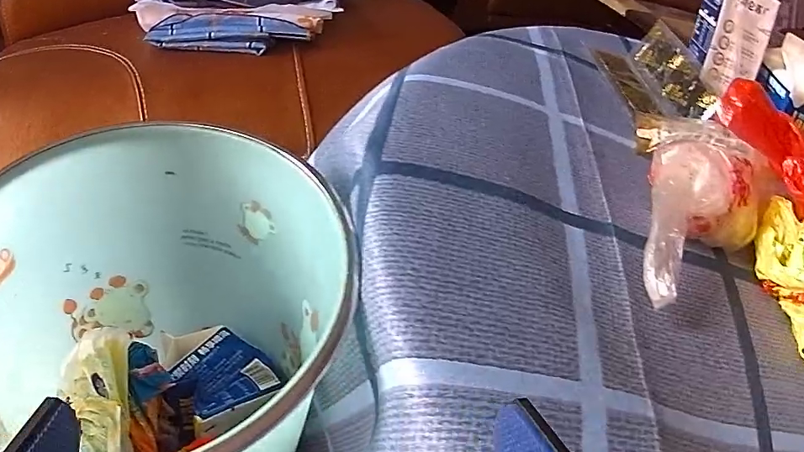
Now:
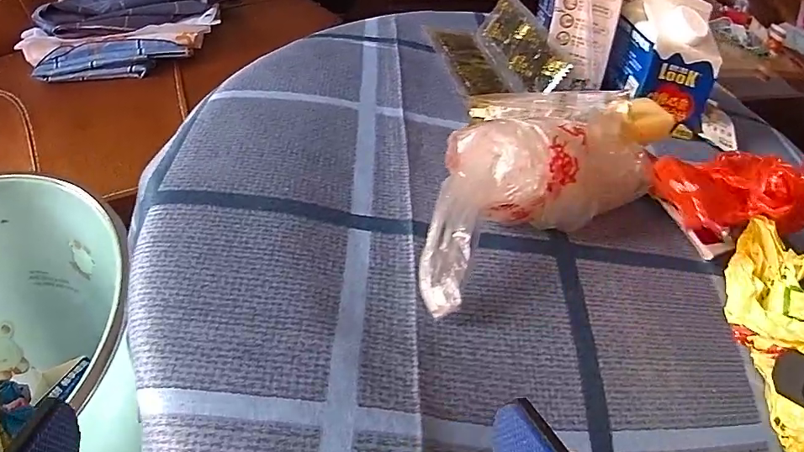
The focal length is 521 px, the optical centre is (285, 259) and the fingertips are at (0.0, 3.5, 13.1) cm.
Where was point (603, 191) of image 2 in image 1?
[760, 219]
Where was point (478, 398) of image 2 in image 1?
[682, 390]
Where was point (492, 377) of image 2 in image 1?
[689, 373]
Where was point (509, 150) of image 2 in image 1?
[705, 168]
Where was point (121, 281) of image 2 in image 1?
[348, 248]
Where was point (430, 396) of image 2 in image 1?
[652, 384]
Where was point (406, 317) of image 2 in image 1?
[623, 311]
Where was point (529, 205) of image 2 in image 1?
[713, 220]
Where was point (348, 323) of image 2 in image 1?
[582, 311]
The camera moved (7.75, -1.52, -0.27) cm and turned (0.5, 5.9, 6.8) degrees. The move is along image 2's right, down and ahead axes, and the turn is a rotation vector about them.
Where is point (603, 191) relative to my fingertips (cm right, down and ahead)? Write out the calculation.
In image 1: (760, 219)
Lens distortion: too large to triangulate
Depth by eye ≈ 22.3 cm
Right of the camera ≈ 15.9 cm
Down from the camera ≈ -3.4 cm
From the fingertips = (right, down, depth) − fingertips = (15.9, -3.4, 22.3) − (0.0, 3.5, 13.1) = (15.9, -6.9, 9.2) cm
Between the fingers? no
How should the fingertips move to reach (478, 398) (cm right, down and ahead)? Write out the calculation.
In image 1: (682, 390)
Lens distortion: too large to triangulate
Depth by eye ≈ 17.7 cm
Right of the camera ≈ 7.1 cm
Down from the camera ≈ 5.1 cm
From the fingertips = (right, down, depth) − fingertips = (7.1, 5.1, 17.7) − (0.0, 3.5, 13.1) = (7.1, 1.6, 4.6) cm
Between the fingers? no
